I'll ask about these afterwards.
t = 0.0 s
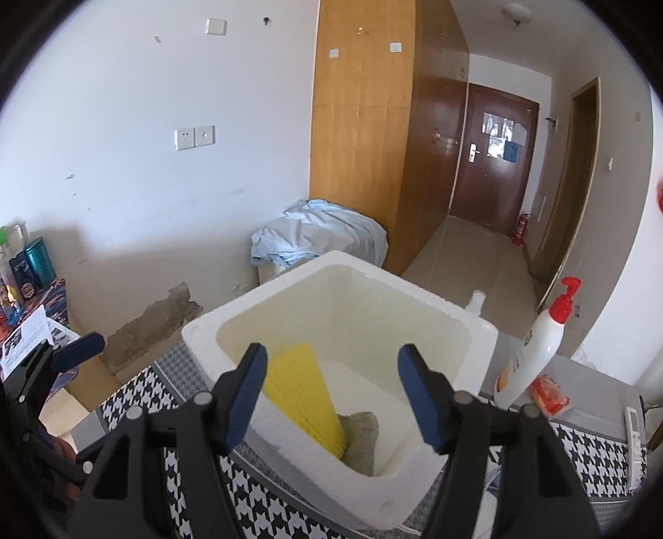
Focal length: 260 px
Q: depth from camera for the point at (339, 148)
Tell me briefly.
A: Around 4 feet.
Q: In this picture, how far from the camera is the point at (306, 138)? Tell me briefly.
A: Roughly 4 feet.
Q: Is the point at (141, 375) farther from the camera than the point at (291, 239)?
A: no
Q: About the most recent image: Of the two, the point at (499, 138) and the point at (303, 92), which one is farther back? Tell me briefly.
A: The point at (499, 138), it's more distant.
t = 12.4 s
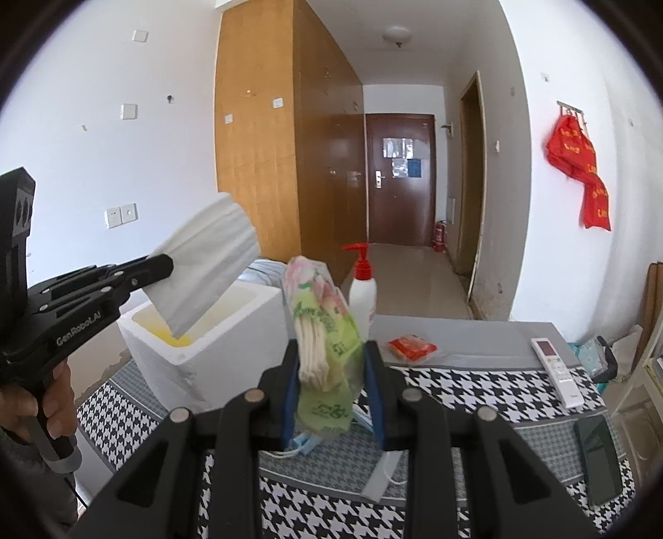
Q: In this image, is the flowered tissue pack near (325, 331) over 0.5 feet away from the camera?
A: no
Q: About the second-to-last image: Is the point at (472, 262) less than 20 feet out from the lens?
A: yes
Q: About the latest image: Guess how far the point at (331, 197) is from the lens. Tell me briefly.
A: It's about 7 feet away.
